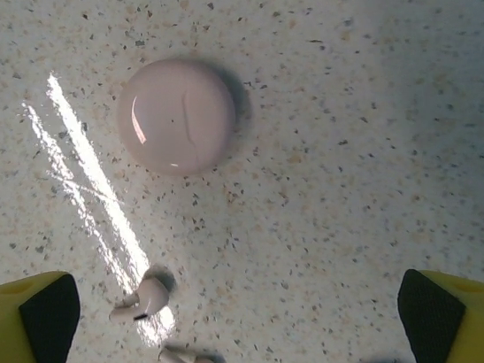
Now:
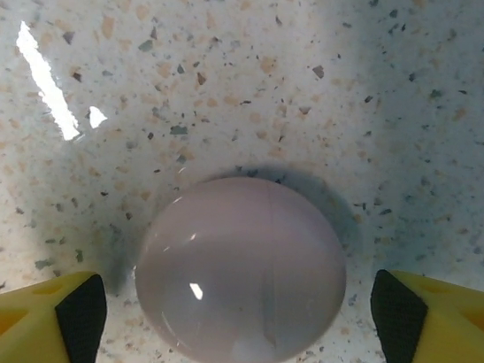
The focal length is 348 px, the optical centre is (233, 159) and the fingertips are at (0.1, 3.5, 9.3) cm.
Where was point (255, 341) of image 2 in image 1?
[184, 144]
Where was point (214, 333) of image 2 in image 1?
[160, 143]
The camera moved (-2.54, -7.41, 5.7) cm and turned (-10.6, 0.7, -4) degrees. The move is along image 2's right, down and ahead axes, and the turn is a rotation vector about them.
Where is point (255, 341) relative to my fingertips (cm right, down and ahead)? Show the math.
Match in image 1: (184, 144)
Lens distortion: small
With the camera's turn undone = (184, 144) rotated by (10.6, -0.7, 4) degrees = (182, 75)
Disparity in y = 75 − 341 = -266 px
Pixels from centre = 75 − 159 = -84 px
Depth = (focal length × move down − pixels from centre × move ahead) / disparity = (348 × (-7.41) − (-84) × 5.7) / (-266) = (-2578.68 − (-478.8)) / (-266) = -2099.88 / (-266) = 7.9 cm
Right of the camera = (x − centre x) × depth / focal length = (255 − 233) × 7.9 / 348 = 0.5 cm
Down from the camera = (y − centre y) × depth / focal length = (341 − 159) × 7.9 / 348 = 4.1 cm
From the fingertips = (right, down, depth) − fingertips = (0.5, 4.1, 7.9) − (0.1, 3.5, 9.3) = (0.4, 0.6, -1.4) cm
Between the fingers? yes
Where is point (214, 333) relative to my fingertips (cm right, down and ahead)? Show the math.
Match in image 1: (160, 143)
Lens distortion: small
With the camera's turn undone = (160, 143) rotated by (10.6, -0.7, 4) degrees = (157, 72)
Disparity in y = 72 − 333 = -261 px
Pixels from centre = 72 − 159 = -87 px
Depth = (focal length × move down − pixels from centre × move ahead) / disparity = (348 × (-7.41) − (-87) × 5.7) / (-261) = (-2578.68 − (-495.9)) / (-261) = -2082.78 / (-261) = 8.0 cm
Right of the camera = (x − centre x) × depth / focal length = (214 − 233) × 8.0 / 348 = -0.4 cm
Down from the camera = (y − centre y) × depth / focal length = (333 − 159) × 8.0 / 348 = 4.0 cm
From the fingertips = (right, down, depth) − fingertips = (-0.4, 4.0, 8.0) − (0.1, 3.5, 9.3) = (-0.5, 0.5, -1.3) cm
Between the fingers? yes
